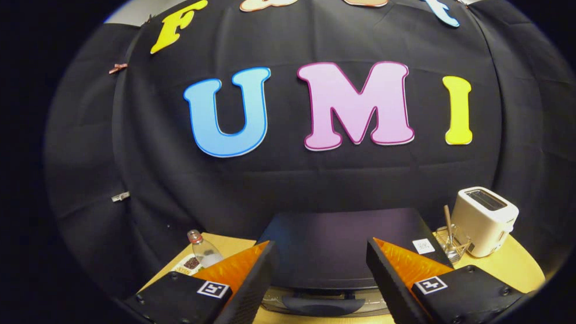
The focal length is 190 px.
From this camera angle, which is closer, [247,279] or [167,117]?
[247,279]

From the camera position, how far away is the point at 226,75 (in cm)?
57.0

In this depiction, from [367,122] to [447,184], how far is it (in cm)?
42.9

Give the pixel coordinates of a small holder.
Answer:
[452,243]

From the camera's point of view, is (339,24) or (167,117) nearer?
(339,24)

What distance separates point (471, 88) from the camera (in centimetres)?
40.2

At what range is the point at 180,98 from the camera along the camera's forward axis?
612 mm

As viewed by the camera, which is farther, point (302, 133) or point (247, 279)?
point (302, 133)

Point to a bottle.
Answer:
(202, 249)

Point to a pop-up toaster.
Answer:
(484,220)

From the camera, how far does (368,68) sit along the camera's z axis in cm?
48.4

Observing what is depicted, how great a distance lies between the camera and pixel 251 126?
58.9 centimetres

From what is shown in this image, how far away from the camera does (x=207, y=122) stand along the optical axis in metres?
0.61

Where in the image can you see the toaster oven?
(340, 247)

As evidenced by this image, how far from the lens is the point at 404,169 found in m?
0.53

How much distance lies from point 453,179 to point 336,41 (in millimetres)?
725

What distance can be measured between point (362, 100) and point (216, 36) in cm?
64.1

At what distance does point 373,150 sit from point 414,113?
0.21 m

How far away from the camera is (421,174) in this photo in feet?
1.71

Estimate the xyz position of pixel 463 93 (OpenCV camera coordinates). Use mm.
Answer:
(642, -306, 419)

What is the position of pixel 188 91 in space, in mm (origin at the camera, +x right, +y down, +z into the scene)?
(-404, -304, 602)
